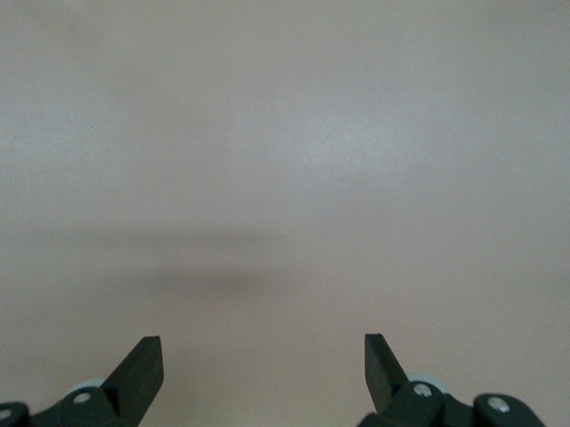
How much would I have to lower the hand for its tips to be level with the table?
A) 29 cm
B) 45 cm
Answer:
B) 45 cm
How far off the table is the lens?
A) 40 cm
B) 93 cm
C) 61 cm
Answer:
C) 61 cm
